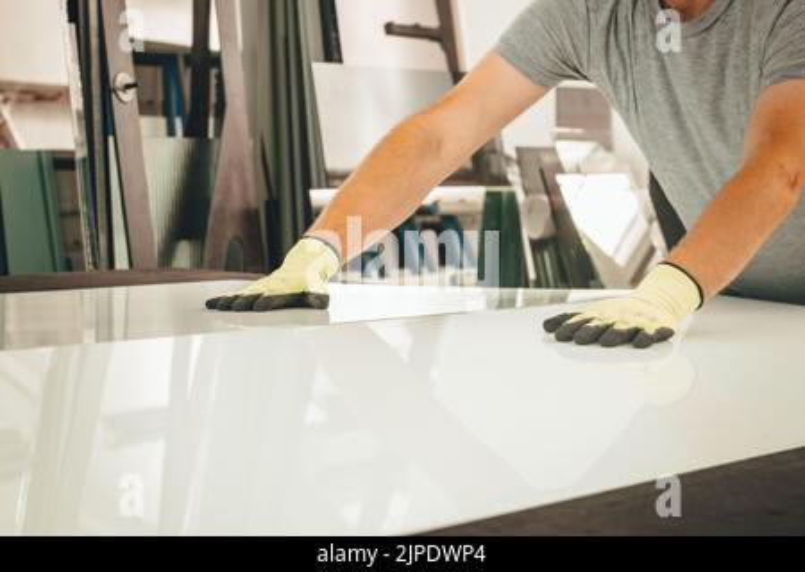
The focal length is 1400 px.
[INFO] extra camera distance pixel (712, 74) compared to the work glove at (634, 313) (meters): 0.31
[INFO] viewer distance to pixel (703, 0) (meters): 2.13
[INFO] camera-to-pixel (771, 151) distance (meters): 1.89
[INFO] pixel (435, 168) camera distance (meters): 2.35
